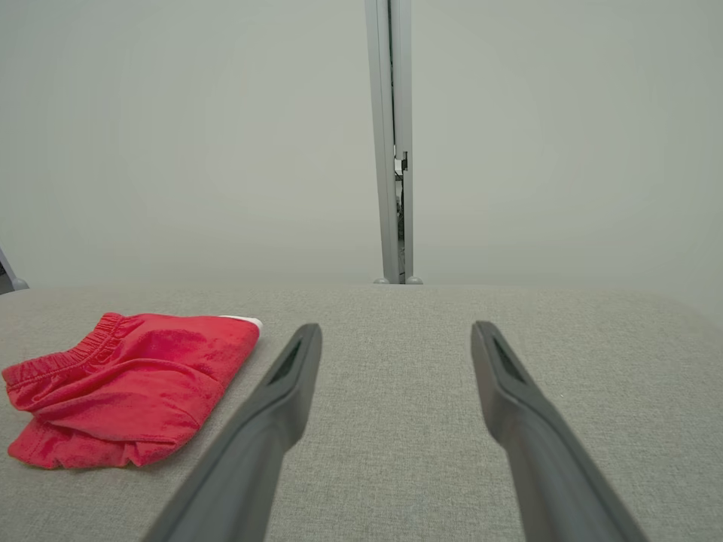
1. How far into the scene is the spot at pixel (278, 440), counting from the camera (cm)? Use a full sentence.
The image puts the spot at pixel (278, 440) at a depth of 7.4 centimeters.
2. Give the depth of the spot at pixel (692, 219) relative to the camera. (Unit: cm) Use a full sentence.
The spot at pixel (692, 219) appears at a camera distance of 65.5 centimeters.
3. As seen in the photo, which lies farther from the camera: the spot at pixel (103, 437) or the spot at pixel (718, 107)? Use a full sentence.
Comparing the spot at pixel (718, 107) and the spot at pixel (103, 437), the more distant object is the spot at pixel (718, 107).
